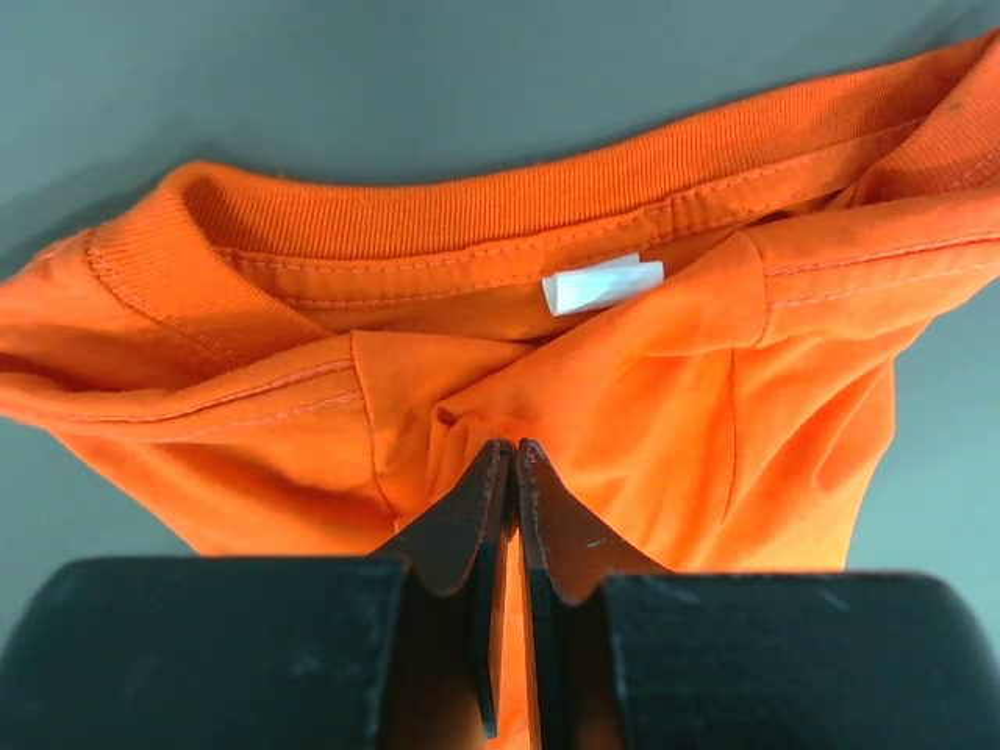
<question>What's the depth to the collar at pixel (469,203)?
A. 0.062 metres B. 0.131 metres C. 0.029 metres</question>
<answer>B</answer>
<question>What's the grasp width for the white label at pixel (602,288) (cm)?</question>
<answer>1.0 centimetres</answer>
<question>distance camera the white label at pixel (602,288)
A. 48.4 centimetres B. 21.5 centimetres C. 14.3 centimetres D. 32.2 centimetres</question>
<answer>C</answer>
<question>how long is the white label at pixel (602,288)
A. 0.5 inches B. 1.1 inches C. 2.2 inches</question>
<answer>B</answer>
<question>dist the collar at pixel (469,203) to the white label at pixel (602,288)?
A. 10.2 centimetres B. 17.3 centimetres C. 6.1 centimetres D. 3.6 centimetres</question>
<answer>D</answer>
